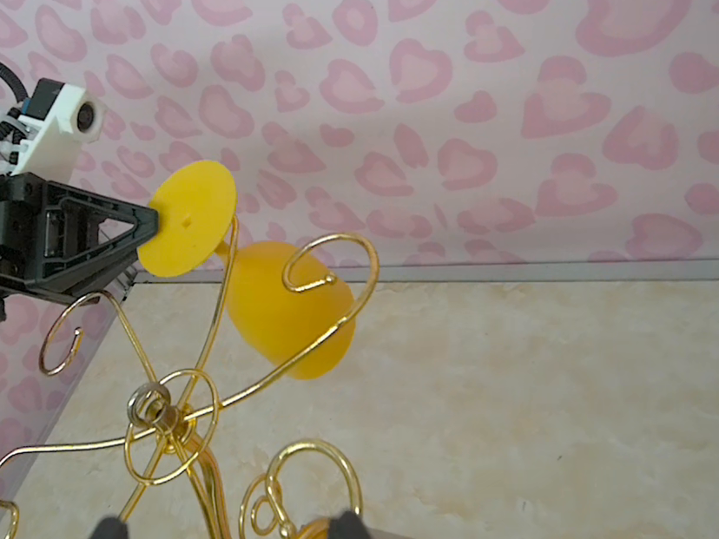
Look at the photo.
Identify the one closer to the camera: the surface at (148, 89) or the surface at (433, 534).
The surface at (433, 534).
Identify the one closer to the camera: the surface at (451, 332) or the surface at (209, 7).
The surface at (209, 7).
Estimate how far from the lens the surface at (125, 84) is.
65.3 centimeters.
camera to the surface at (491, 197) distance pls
64.0 centimeters.
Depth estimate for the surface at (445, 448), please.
58.3 centimeters.
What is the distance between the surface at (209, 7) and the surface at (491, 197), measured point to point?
33.8 centimeters.
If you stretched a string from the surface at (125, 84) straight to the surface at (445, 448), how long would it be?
51.1 centimeters.
